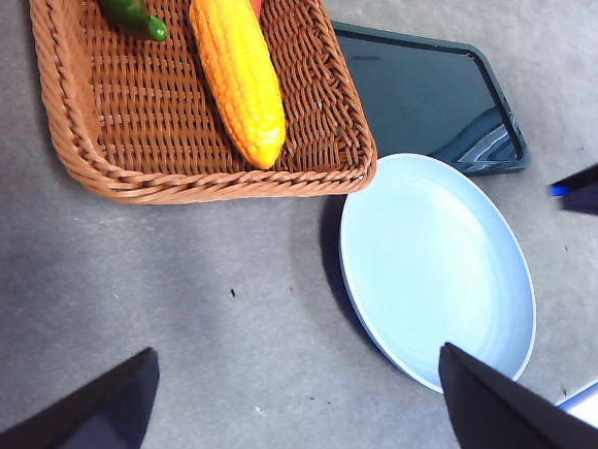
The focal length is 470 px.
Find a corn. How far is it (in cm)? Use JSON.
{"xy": [238, 73], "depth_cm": 30.6}
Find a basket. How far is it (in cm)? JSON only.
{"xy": [75, 152], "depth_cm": 21.3}
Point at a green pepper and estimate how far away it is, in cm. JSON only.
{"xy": [134, 12], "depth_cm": 28.9}
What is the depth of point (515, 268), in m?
0.42
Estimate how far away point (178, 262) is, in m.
0.29
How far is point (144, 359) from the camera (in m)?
0.11
